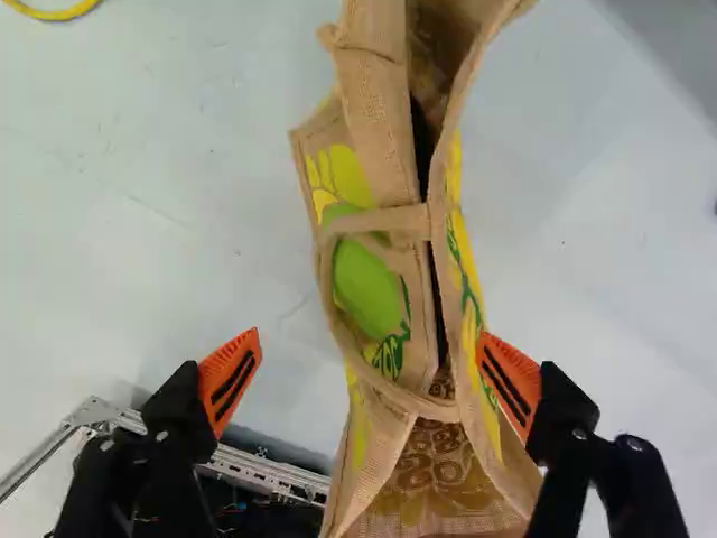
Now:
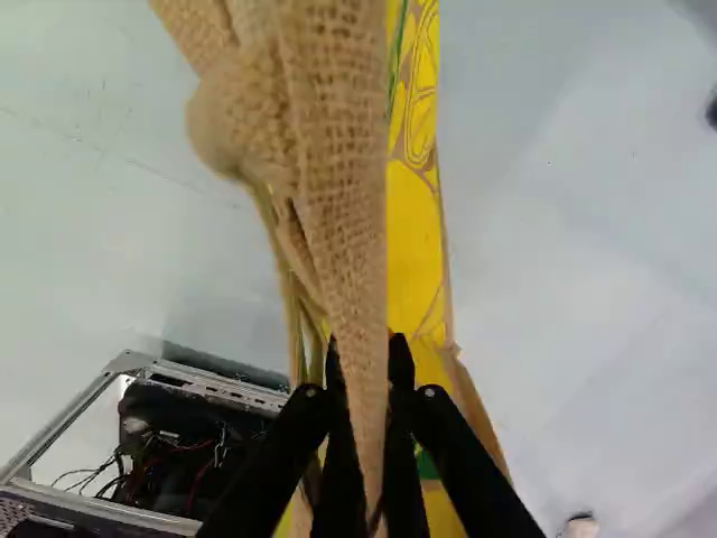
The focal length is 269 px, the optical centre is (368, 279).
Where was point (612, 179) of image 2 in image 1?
[623, 266]
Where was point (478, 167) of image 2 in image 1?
[494, 242]
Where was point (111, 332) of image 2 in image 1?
[78, 371]
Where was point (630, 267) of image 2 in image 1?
[636, 351]
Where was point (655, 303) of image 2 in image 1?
[659, 388]
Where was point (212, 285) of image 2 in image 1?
[199, 332]
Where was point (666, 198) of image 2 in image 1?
[673, 288]
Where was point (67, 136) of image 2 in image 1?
[69, 164]
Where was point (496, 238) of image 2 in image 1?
[506, 312]
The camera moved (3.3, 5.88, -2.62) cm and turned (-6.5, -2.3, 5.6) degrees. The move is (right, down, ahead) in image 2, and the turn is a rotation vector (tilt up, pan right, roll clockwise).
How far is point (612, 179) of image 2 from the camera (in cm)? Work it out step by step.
Same point in image 1: (623, 266)
Lens distortion: small
With the camera's turn undone = (623, 266) rotated by (6.5, 2.3, -5.6) degrees = (645, 207)
Parallax in x = 645 - 612 = 33 px
Pixels from centre = 645 - 368 = 277 px
Depth = (focal length * move right - pixels from centre * move ahead) / parallax = (269 * 3.3 - 277 * (-2.62)) / 33 = (887.7 - (-725.74)) / 33 = 1613.44 / 33 = 48.9 cm
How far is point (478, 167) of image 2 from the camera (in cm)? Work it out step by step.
Same point in image 1: (494, 242)
Lens distortion: small
With the camera's turn undone = (494, 242) rotated by (6.5, 2.3, -5.6) degrees = (505, 196)
Parallax in y = 196 - 167 = 29 px
Pixels from centre = 196 - 279 = -83 px
Depth = (focal length * move down - pixels from centre * move ahead) / parallax = (269 * 5.88 - (-83) * (-2.62)) / 29 = (1581.72 - 217.46) / 29 = 1364.26 / 29 = 47.0 cm
